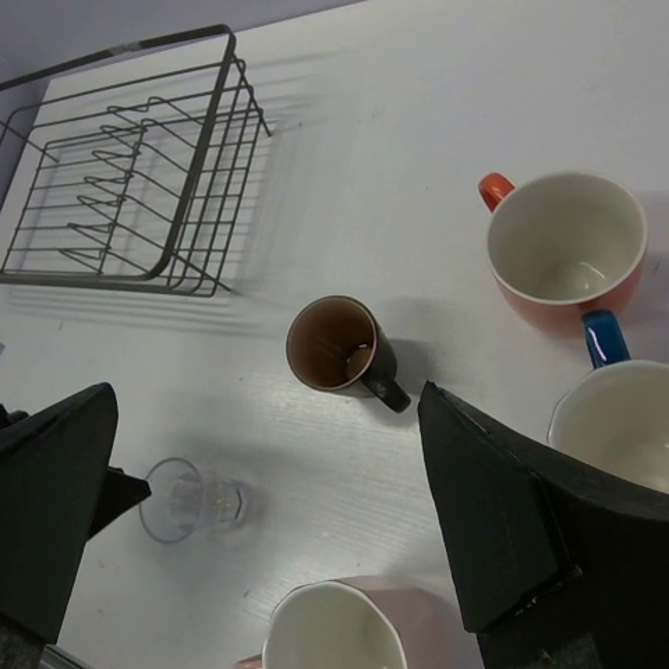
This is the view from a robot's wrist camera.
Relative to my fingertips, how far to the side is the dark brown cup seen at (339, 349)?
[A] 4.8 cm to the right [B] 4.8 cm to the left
A
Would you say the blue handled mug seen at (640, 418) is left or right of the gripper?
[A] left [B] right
B
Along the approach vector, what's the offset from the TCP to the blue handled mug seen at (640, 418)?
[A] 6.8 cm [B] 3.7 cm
A
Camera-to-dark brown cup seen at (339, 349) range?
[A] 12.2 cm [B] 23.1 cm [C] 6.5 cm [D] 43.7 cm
D
